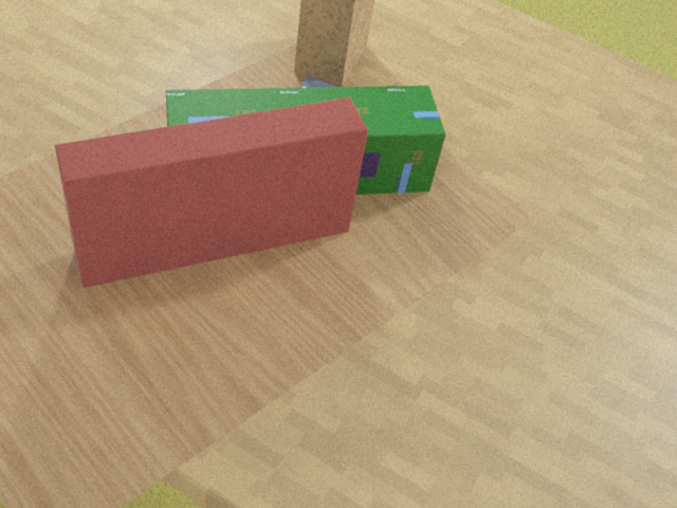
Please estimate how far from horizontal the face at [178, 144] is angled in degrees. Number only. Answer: 0
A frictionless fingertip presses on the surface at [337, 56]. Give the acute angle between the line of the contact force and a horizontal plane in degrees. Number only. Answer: 0
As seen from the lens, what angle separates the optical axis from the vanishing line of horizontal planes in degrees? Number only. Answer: 50
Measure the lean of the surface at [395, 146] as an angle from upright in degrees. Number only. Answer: 0
